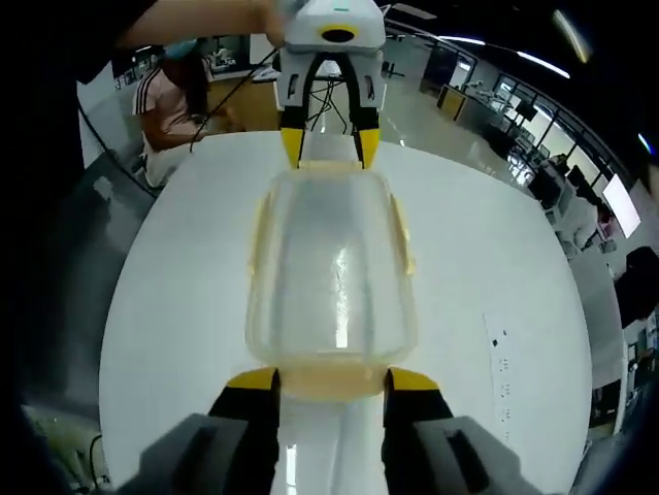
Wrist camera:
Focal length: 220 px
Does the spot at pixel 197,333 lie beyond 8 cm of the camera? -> Yes.
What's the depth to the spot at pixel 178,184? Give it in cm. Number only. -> 33.8
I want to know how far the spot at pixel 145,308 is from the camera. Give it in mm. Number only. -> 201
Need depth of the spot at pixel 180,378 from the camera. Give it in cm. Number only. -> 16.6
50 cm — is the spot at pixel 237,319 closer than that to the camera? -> Yes.
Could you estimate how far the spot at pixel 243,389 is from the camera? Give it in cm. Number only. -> 7.5
